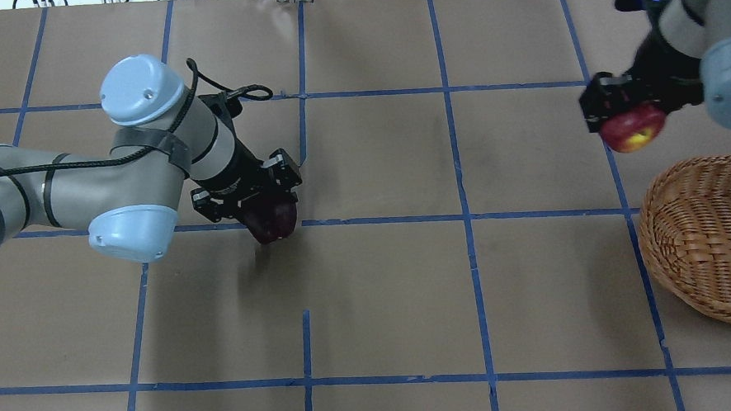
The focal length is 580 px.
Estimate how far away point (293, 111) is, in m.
0.972
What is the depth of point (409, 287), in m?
0.833
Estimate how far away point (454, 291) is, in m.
0.828
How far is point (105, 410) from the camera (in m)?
0.784
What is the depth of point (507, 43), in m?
1.000
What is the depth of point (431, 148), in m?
0.928
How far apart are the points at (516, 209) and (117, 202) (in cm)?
60.5
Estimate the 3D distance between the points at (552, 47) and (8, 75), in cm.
96.1
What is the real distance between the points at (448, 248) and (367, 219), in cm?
12.7
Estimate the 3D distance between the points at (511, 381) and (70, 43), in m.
0.933
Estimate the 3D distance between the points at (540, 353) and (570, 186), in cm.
27.3
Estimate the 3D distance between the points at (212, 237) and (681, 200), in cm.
69.3
